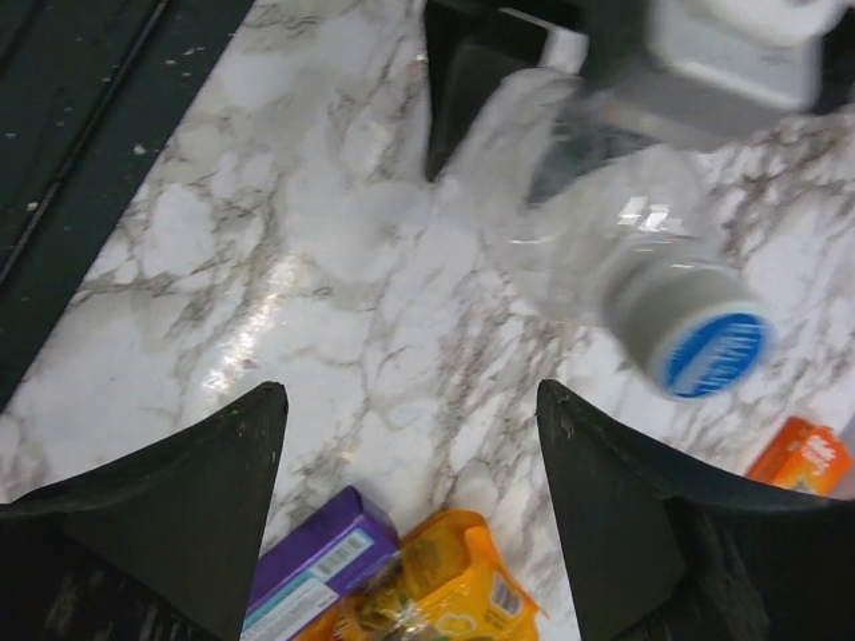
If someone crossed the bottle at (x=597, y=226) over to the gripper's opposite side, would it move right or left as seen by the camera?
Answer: left
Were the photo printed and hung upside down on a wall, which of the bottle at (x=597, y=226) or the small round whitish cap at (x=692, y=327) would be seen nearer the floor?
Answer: the bottle
